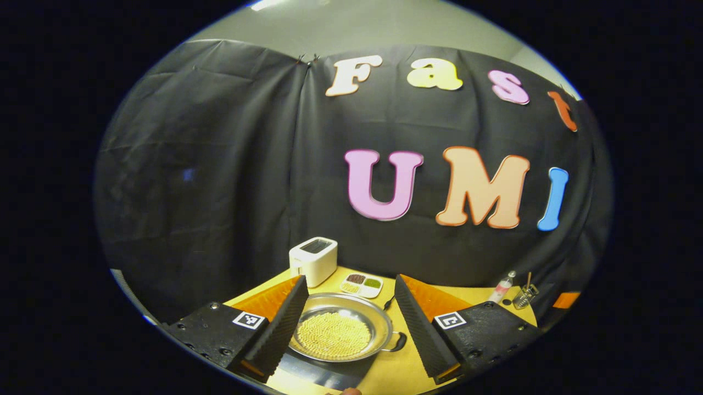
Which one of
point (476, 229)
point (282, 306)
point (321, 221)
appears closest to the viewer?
point (282, 306)

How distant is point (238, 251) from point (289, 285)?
2.267ft

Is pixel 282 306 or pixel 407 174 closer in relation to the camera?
pixel 282 306

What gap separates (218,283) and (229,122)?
0.790 metres

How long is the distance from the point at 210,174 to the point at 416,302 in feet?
2.467

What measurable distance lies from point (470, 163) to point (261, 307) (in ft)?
2.125

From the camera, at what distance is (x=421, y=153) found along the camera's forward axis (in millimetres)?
553

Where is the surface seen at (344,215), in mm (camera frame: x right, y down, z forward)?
(-33, 65, 726)

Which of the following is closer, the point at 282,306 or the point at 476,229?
the point at 282,306

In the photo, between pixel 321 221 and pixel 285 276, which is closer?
pixel 285 276

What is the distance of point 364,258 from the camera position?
694 mm

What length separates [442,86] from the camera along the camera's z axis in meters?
0.472

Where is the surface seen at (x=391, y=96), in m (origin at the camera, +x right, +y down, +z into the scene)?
(0.154, -0.467, 0.562)

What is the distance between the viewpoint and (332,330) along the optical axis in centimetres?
33.5

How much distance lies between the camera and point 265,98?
0.637 metres

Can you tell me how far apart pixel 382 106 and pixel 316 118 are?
31.8 centimetres

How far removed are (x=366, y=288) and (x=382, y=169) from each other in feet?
1.677

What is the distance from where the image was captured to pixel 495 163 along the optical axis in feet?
1.495

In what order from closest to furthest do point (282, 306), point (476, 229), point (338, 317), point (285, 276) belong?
point (282, 306) → point (338, 317) → point (476, 229) → point (285, 276)

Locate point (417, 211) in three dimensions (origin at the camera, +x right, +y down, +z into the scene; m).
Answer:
(0.227, 0.040, 0.587)

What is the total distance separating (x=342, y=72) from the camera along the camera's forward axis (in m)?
0.636

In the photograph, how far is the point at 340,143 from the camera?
69.0cm

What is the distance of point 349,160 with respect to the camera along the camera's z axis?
674 mm
